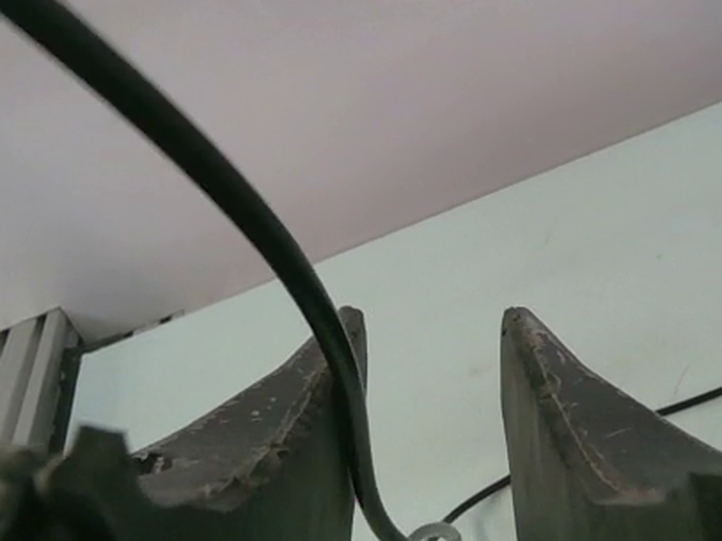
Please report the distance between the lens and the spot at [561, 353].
Its depth is about 11.3 cm.
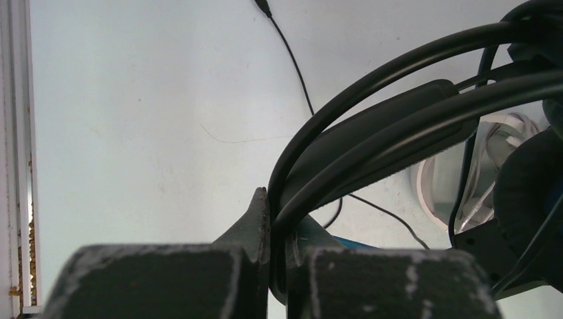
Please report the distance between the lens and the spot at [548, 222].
Its depth is about 14.5 cm.
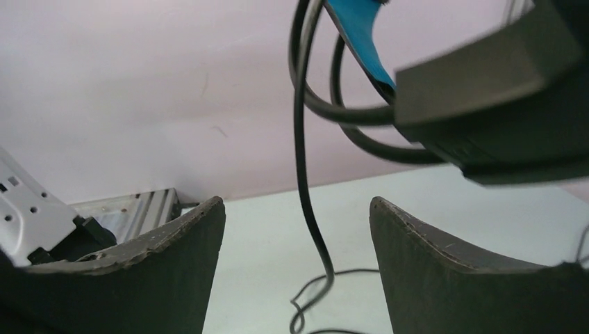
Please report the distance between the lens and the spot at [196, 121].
Its depth is about 57.9 cm.
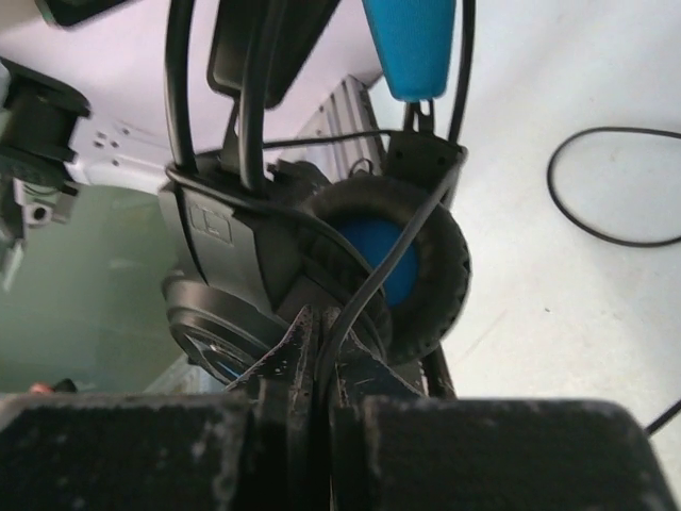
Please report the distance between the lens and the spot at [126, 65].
Its depth is about 67.6 cm.
